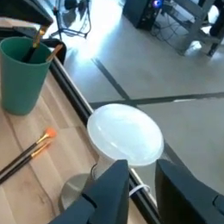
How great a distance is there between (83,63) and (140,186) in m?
2.165

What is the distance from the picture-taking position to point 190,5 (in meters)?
3.225

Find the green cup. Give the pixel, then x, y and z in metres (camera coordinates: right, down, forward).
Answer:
[26, 82], at (-0.142, -0.049, 0.475)

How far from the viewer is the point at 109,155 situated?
0.978ft

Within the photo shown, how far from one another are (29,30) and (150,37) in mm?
2933

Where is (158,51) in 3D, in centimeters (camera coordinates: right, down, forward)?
(53.6, -70.0, 326.7)

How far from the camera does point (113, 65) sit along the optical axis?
267.1 cm

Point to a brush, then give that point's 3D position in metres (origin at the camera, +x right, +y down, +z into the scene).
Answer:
(32, 52), at (-0.140, -0.105, 0.504)

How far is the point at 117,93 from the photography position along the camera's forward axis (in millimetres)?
2321

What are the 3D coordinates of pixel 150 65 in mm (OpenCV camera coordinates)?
(399, -475, 2924)

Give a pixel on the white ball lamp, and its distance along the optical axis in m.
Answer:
[124,135], 0.315 m

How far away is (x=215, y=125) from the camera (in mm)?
2425

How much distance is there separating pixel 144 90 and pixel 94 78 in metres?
0.456

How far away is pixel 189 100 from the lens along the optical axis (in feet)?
8.593

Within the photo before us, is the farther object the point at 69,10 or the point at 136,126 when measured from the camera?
the point at 69,10

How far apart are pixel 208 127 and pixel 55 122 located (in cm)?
206.1

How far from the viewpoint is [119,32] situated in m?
3.349

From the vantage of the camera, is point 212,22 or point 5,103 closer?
point 5,103

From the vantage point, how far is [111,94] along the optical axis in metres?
2.283

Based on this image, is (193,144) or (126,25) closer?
(193,144)
